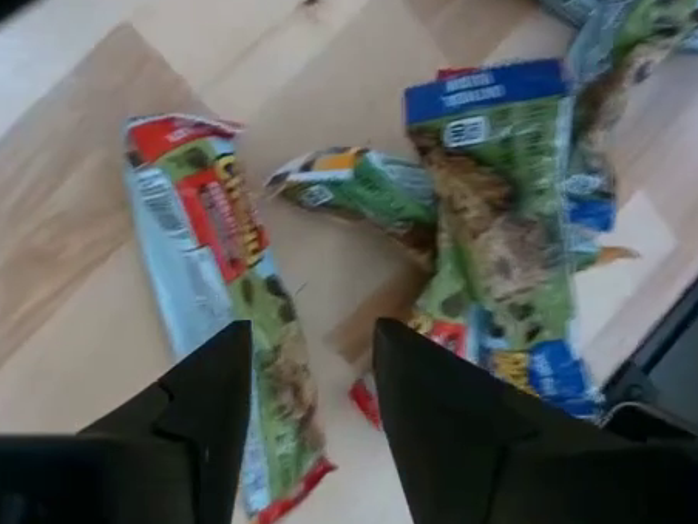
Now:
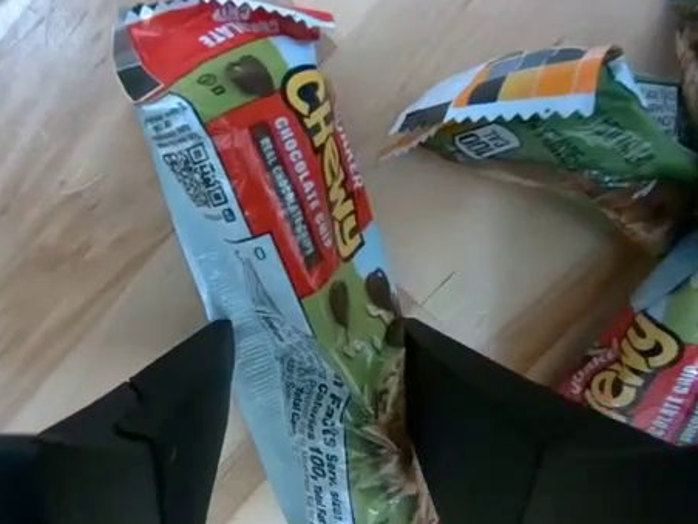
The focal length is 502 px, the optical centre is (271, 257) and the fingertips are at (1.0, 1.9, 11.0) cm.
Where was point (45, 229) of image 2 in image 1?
[36, 235]
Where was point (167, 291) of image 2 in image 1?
[118, 280]
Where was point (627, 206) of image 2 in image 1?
[403, 237]
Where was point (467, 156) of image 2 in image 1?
[308, 204]
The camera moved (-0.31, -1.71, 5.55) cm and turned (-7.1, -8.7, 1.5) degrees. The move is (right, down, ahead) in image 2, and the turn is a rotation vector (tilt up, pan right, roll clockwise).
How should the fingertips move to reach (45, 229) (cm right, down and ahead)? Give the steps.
Same point in image 1: (36, 235)
Lens distortion: small
Without the rotation = (36, 235) rotated by (7.1, 8.7, -1.5) degrees = (120, 180)
Shift in x = 120 - 45 = 75 px
Pixels from centre = 120 - 271 = -151 px
Depth = (focal length * move right - pixels from centre * move ahead) / shift = (502 * (-0.31) - (-151) * 5.55) / 75 = (-155.62 - (-838.05)) / 75 = 682.43 / 75 = 9.1 cm
Right of the camera = (x - centre x) * depth / focal length = (45 - 271) * 9.1 / 502 = -4.1 cm
Down from the camera = (y - centre y) * depth / focal length = (229 - 257) * 9.1 / 502 = -0.5 cm
Offset = (right, down, depth) - fingertips = (-4.1, -0.5, 9.1) - (1.0, 1.9, 11.0) = (-5.1, -2.4, -1.9) cm
Would closing now pinch that exact spot? no
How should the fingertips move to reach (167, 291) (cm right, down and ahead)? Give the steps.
Same point in image 1: (118, 280)
Lens distortion: small
Without the rotation = (118, 280) rotated by (7.1, 8.7, -1.5) degrees = (198, 221)
Shift in y = 221 - 291 = -70 px
Pixels from centre = 221 - 257 = -36 px
Depth = (focal length * move down - pixels from centre * move ahead) / shift = (502 * (-1.71) - (-36) * 5.55) / (-70) = (-858.42 - (-199.8)) / (-70) = -658.62 / (-70) = 9.4 cm
Right of the camera = (x - centre x) * depth / focal length = (167 - 271) * 9.4 / 502 = -1.9 cm
Down from the camera = (y - centre y) * depth / focal length = (291 - 257) * 9.4 / 502 = 0.6 cm
Offset = (right, down, depth) - fingertips = (-1.9, 0.6, 9.4) - (1.0, 1.9, 11.0) = (-2.9, -1.3, -1.6) cm
Would closing now pinch that exact spot? maybe
